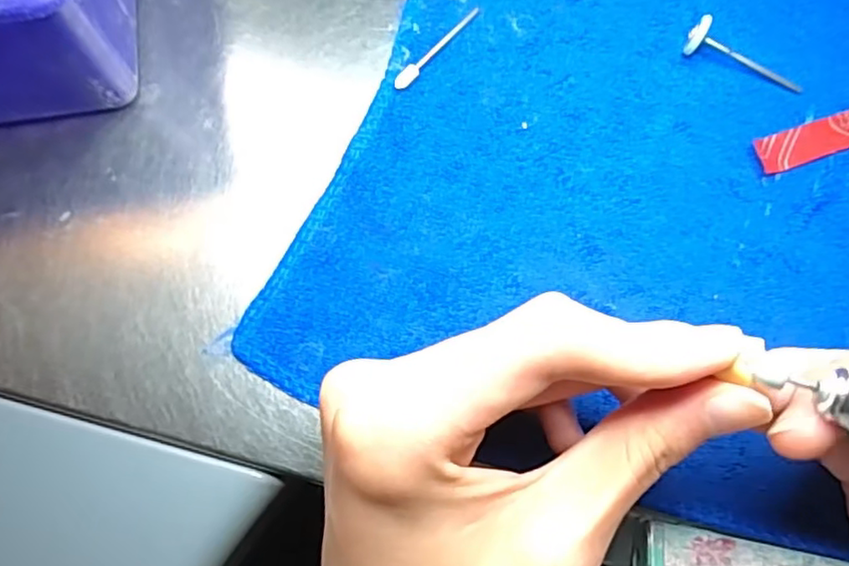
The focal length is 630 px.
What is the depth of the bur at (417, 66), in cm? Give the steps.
Opposite edges: (395, 88), (477, 6)
True size ≈ 4.5 cm
Size in the image = √((477 - 395)² + (88 - 6)²) = 116 px
Distance from the camera = focal length · true size / size in the image = 630 · 4.5 / 116 = 24.4 cm
